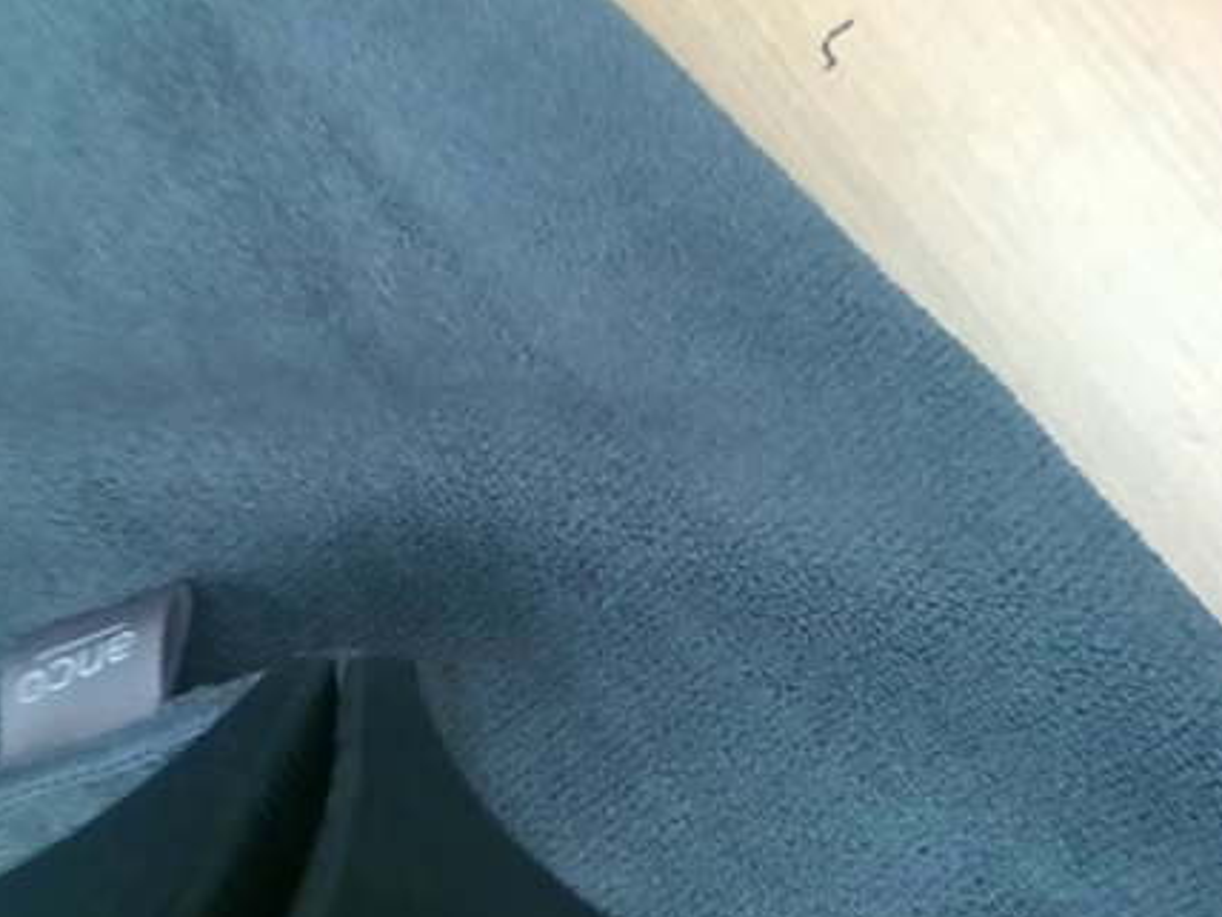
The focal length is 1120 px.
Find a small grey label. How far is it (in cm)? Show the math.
Location: (95, 672)
Endpoints: (74, 621), (110, 729)
Size in the image = √((110 - 74)² + (729 - 621)²) = 114 px
Actual size ≈ 1.8 cm
Depth = focal length · actual size / size in the image = 1120 · 1.8 / 114 = 17.7 cm
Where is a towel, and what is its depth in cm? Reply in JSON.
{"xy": [218, 215], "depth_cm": 18.7}
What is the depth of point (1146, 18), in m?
0.18
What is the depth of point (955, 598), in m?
0.17
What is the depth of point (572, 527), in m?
0.17
